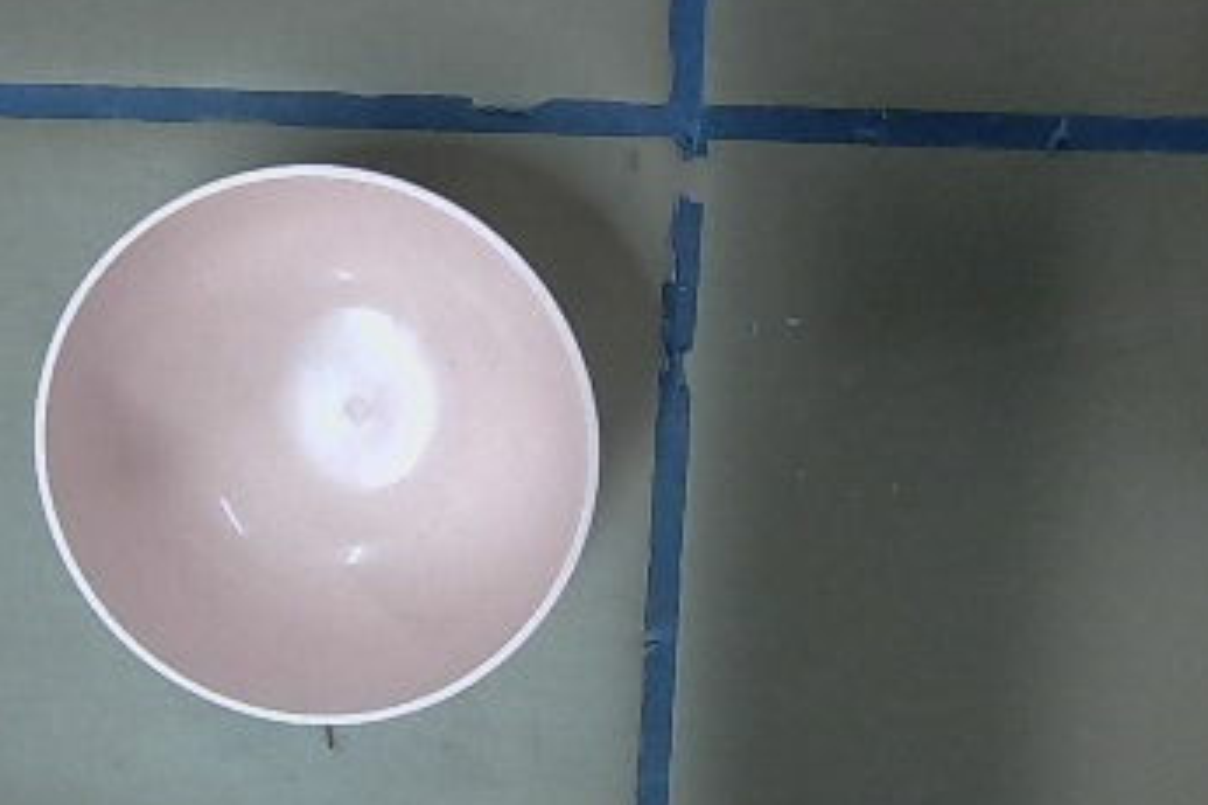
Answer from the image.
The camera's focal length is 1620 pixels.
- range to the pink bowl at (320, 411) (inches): 19
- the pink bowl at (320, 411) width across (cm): 15
